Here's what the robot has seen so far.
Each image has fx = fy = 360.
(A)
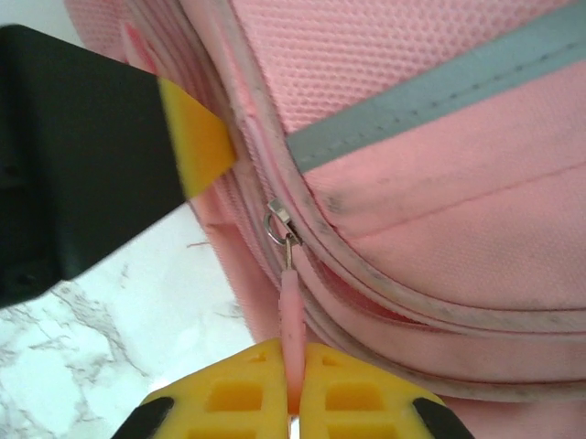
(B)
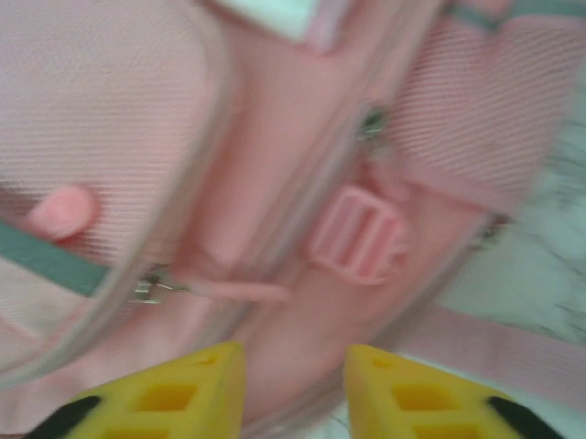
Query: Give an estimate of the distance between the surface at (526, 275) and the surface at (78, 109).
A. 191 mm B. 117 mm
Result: A.
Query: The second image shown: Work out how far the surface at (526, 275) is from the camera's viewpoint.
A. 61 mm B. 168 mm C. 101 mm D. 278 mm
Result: B.
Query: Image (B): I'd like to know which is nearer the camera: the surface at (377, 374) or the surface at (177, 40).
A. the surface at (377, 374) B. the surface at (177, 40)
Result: A.
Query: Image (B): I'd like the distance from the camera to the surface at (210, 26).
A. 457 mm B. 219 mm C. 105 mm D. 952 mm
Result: C.
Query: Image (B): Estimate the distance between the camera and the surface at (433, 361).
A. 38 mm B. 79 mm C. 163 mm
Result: C.
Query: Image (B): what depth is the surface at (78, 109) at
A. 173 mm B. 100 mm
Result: B.
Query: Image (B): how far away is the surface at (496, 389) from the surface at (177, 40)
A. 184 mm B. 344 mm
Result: A.
